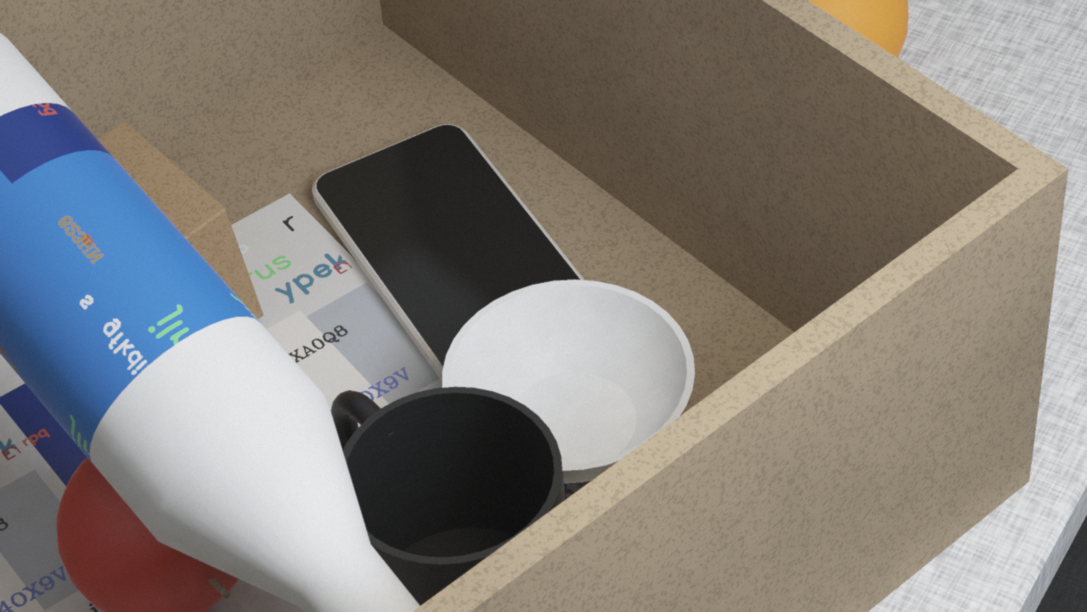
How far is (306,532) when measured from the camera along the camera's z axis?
859 millimetres

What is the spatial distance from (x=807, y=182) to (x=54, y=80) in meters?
0.324

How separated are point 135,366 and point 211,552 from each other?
0.068 meters

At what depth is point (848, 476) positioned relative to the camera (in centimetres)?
89.1

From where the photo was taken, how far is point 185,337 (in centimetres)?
86.9

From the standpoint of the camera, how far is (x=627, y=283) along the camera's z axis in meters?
1.082

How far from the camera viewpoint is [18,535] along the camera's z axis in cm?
101.0

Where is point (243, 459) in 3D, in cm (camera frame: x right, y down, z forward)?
(-10.0, 5.1, 85.6)

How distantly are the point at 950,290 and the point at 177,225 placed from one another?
12.75 inches

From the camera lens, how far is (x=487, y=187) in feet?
3.656

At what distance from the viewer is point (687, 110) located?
1.030 m

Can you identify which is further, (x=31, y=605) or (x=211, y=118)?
(x=211, y=118)

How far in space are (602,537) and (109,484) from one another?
22.1 cm

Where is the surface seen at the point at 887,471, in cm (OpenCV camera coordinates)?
(12.1, 5.8, 90.9)

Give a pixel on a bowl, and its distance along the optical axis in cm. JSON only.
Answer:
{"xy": [580, 366], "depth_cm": 103.9}

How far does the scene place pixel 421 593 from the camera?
89.7 cm

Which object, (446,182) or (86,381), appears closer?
(86,381)

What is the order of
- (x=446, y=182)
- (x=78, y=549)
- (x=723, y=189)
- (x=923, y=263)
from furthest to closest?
(x=446, y=182) > (x=723, y=189) > (x=78, y=549) > (x=923, y=263)

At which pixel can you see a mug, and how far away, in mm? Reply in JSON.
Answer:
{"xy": [446, 478], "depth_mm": 971}
